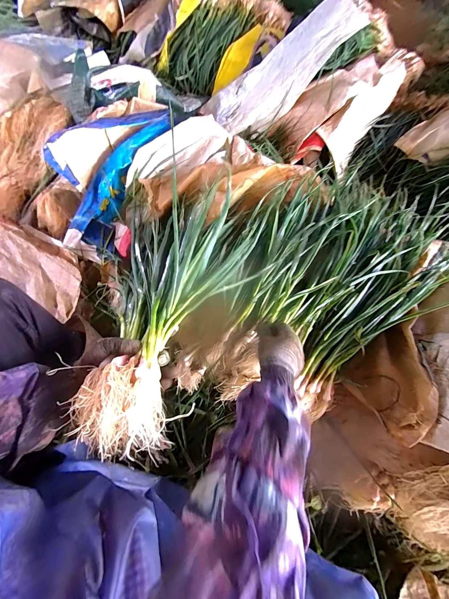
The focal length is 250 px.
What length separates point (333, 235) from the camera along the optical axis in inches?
22.93

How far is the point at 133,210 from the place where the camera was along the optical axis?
0.66 metres

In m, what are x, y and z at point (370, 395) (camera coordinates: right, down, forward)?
(0.282, 0.186, 0.490)

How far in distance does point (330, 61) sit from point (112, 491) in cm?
130.0

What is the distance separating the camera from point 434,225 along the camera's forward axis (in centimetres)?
57.6

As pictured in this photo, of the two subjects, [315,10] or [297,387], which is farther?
[315,10]

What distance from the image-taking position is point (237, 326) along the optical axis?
1.755 feet

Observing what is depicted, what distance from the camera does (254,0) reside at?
3.848ft

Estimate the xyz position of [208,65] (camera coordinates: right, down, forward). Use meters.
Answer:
(-0.069, -0.994, 1.078)

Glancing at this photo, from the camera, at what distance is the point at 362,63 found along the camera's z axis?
920 mm

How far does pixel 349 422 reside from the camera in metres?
0.52

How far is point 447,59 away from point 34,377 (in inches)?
83.56

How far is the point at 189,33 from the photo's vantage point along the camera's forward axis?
3.606ft

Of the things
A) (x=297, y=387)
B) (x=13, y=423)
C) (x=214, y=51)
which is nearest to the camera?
(x=13, y=423)

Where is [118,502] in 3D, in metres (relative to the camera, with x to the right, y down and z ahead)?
(-0.136, 0.261, 0.326)

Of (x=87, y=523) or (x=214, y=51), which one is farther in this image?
(x=214, y=51)

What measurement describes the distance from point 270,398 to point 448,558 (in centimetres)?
44.8

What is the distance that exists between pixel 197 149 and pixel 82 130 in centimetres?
29.4

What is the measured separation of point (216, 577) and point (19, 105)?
4.108 feet

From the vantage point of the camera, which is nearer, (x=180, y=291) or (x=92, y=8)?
(x=180, y=291)

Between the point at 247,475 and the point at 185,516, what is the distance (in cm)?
7.5

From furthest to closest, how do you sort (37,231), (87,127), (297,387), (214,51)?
1. (214,51)
2. (37,231)
3. (87,127)
4. (297,387)

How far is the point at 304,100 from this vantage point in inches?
35.32
